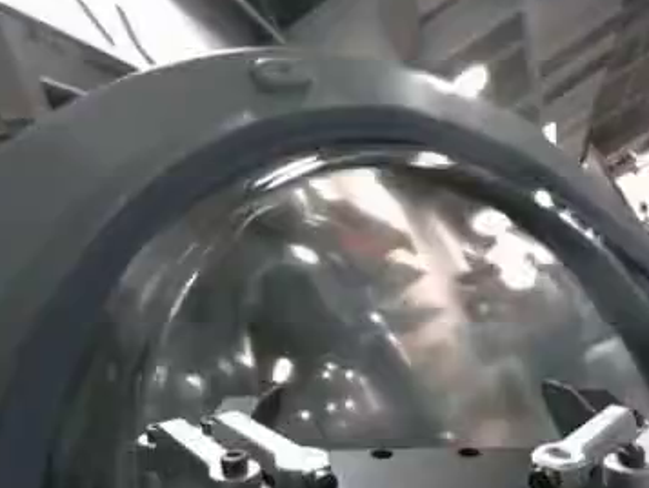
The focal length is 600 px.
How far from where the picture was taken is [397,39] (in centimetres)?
582.1

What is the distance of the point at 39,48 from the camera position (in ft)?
1.75

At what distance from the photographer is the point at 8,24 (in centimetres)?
52.0

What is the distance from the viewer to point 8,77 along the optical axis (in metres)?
0.48

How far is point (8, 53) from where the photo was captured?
0.49 meters

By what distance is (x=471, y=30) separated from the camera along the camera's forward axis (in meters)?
6.12

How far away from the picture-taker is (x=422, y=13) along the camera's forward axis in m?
5.90

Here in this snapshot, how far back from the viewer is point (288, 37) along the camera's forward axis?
5.35 m

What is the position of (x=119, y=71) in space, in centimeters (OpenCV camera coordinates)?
(-20.2, -17.0, 62.4)

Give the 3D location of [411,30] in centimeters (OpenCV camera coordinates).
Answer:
(87.3, -211.2, 591.6)

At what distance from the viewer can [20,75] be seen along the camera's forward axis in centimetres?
49.0
